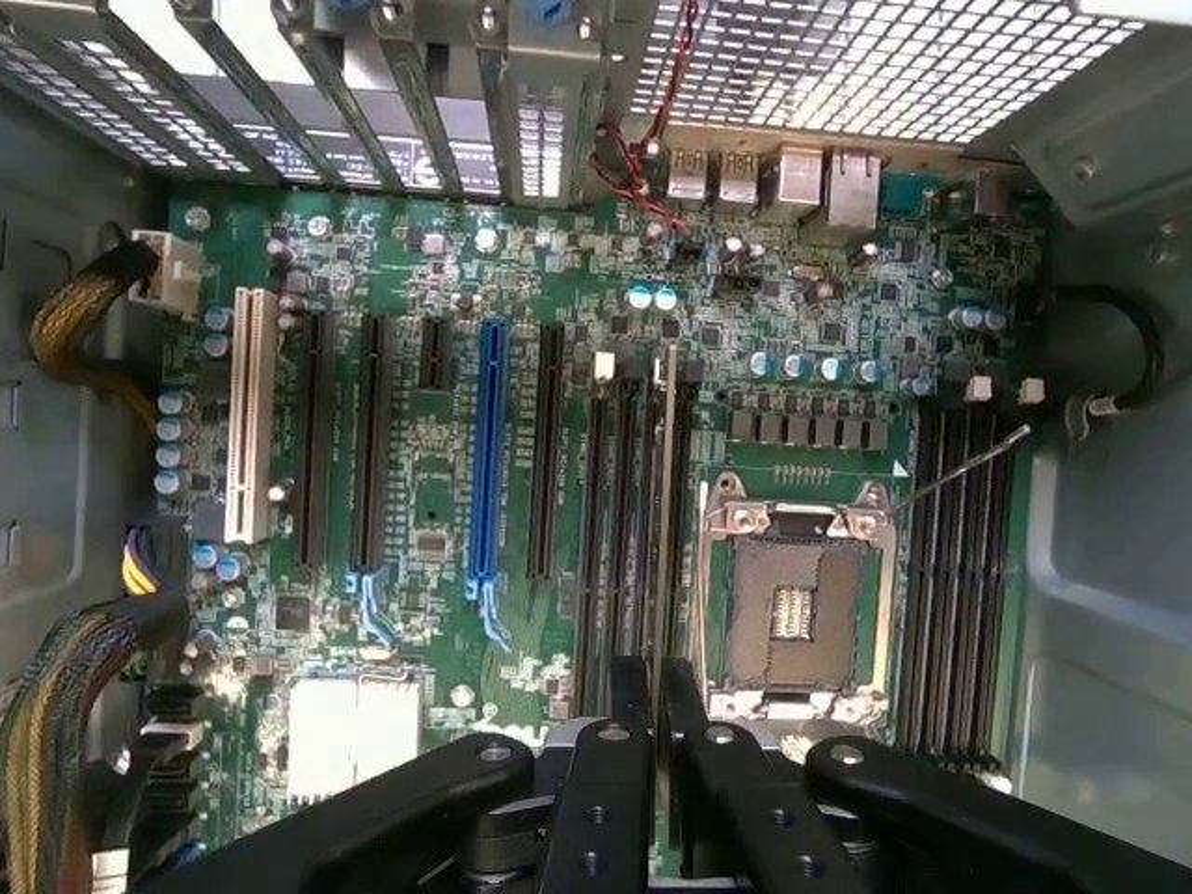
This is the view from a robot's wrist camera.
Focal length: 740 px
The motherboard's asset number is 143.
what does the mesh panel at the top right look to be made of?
It looks like metal.

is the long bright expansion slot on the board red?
No, it's blue.

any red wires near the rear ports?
Yes, there are thin red wires by the rear ports.

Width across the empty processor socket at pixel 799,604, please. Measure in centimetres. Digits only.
4.7

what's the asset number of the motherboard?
The motherboard's asset number is 143.

